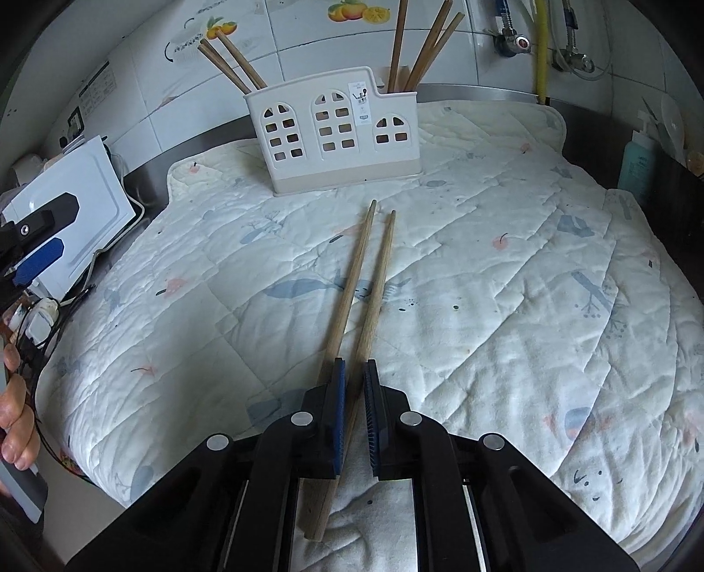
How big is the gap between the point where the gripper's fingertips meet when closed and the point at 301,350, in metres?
0.04

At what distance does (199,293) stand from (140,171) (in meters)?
0.56

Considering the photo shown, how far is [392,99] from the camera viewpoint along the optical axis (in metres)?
0.23

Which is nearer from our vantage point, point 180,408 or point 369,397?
point 369,397

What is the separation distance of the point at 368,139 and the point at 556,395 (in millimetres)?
295

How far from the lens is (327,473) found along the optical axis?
0.06 metres

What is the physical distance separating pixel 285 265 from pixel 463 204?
0.572 feet

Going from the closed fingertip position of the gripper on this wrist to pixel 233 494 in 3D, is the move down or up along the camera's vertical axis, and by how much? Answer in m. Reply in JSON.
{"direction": "down", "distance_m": 0.017}

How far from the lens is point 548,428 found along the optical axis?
9.0 cm

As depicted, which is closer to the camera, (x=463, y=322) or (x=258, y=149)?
(x=463, y=322)

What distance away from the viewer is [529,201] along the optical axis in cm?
22.4

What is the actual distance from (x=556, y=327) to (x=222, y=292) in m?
0.24

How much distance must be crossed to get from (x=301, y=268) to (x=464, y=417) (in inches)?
5.99

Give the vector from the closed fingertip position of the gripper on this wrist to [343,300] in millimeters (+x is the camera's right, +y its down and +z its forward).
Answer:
(-6, -36, 38)

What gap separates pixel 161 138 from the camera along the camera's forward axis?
0.41 m

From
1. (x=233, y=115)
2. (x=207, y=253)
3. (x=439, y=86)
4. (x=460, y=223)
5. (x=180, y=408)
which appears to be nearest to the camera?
(x=180, y=408)

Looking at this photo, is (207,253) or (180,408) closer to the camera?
(180,408)

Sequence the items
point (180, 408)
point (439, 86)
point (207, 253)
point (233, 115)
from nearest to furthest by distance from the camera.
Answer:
point (180, 408) < point (207, 253) < point (439, 86) < point (233, 115)

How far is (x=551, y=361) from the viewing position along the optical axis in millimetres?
112

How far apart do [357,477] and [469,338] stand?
9.0 centimetres

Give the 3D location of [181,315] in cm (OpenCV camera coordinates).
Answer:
(-13.9, 1.3, 19.1)

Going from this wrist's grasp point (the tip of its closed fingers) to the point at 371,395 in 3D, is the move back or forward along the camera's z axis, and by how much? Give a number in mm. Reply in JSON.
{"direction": "back", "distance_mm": 38}

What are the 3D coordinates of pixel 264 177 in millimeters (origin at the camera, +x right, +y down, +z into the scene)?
(-144, -203, 401)

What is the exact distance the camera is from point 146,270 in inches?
10.43

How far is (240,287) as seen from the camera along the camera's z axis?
201 mm

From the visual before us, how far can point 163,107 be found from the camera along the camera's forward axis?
0.36 meters

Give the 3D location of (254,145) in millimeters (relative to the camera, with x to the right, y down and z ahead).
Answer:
(-172, -275, 406)
